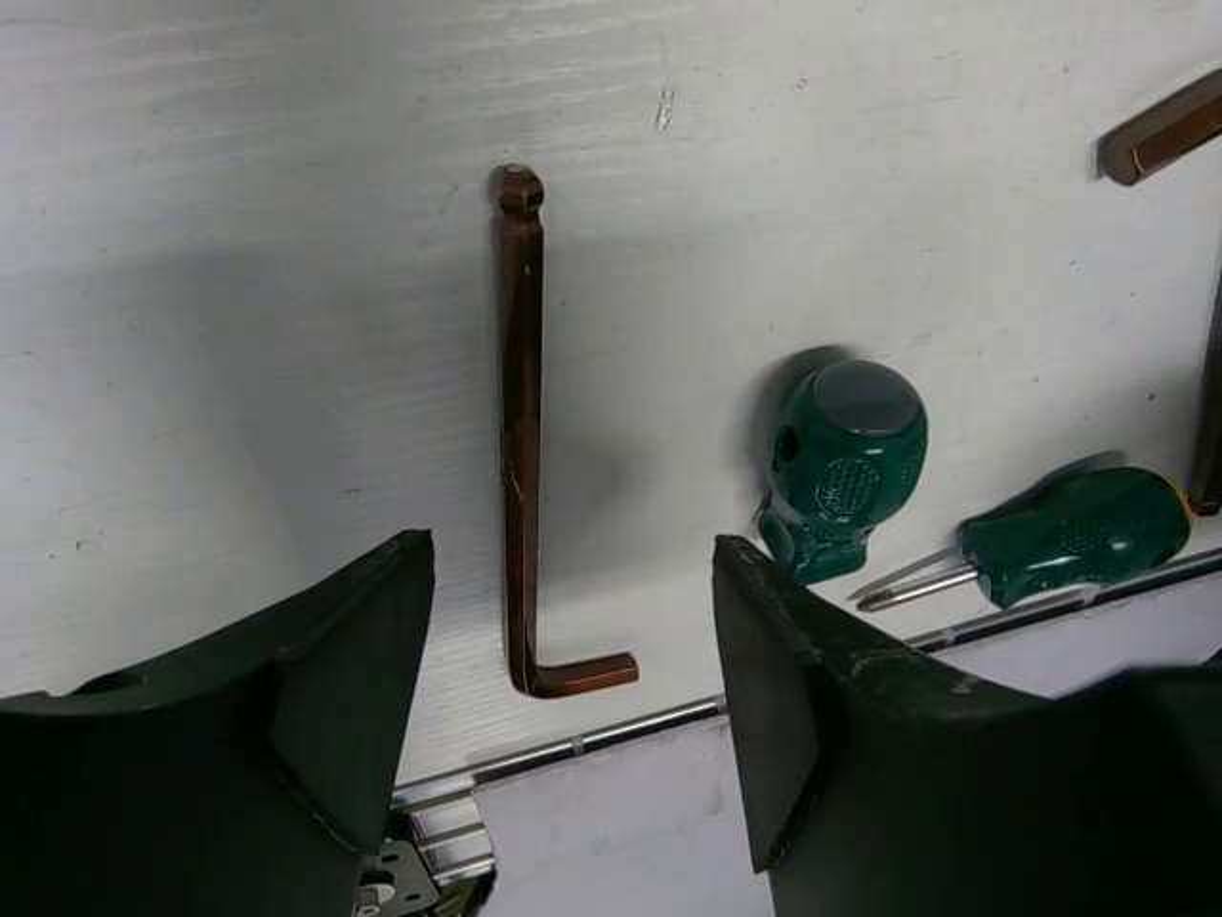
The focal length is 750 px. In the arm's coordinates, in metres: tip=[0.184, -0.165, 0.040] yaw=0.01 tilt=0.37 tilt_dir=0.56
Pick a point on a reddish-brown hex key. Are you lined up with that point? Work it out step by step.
Reddish-brown hex key: pixel (516, 438)
Where the gripper would land: (537, 470)
Error right in the image: about -0.004 m
Error up in the image: about 0.010 m
Image right, in the arm's axes = (cos(yaw), sin(yaw)) = (cos(0.01), sin(0.01)) = (1.000, 0.010)
Image up, in the arm's axes = (-sin(yaw), cos(yaw)) = (-0.010, 1.000)
Move = error right * image right + error up * image up = -0.004 * (1.000, 0.010) + 0.010 * (-0.010, 1.000) = (-0.004, 0.010) m
Goal = tip + move = (0.184, -0.165) + (-0.004, 0.010) = (0.180, -0.155) m
Length of the move = sqrt((-0.004)^2 + 0.010^2) = 0.011 m
Lined up (within 0.02 m)? 0.011 < 0.02, so yes
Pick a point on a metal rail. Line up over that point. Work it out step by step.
Metal rail: pixel (575, 746)
Where the gripper would land: (537, 470)
Error right in the image: about 0.009 m
Error up in the image: about -0.134 m
Image right, in the arm's axes = (cos(yaw), sin(yaw)) = (cos(0.01), sin(0.01)) = (1.000, 0.010)
Image up, in the arm's axes = (-sin(yaw), cos(yaw)) = (-0.010, 1.000)
Move = error right * image right + error up * image up = 0.009 * (1.000, 0.010) + (-0.134) * (-0.010, 1.000) = (0.010, -0.134) m
Goal = tip + move = (0.184, -0.165) + (0.010, -0.134) = (0.194, -0.299) m
Length of the move = sqrt(0.010^2 + (-0.134)^2) = 0.134 m
Lined up before moving (within 0.02 m)? 0.134 >= 0.02, so no
